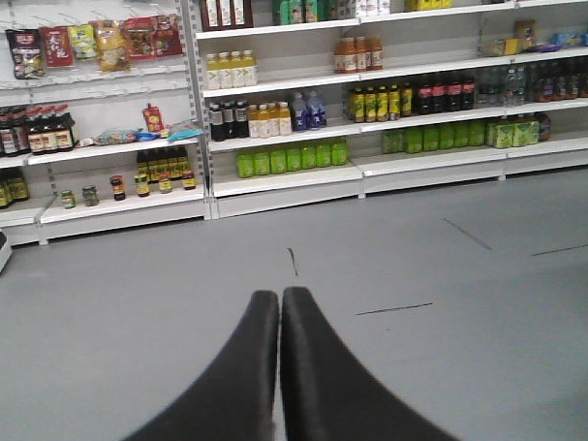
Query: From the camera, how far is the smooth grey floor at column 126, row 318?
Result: 73.0 in
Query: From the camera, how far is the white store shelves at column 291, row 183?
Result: 108.8 in
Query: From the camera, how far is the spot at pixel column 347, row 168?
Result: 115.9 in
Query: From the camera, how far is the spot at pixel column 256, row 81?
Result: 104.3 in
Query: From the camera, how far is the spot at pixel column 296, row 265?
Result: 84.8 in
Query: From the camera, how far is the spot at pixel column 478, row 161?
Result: 114.9 in
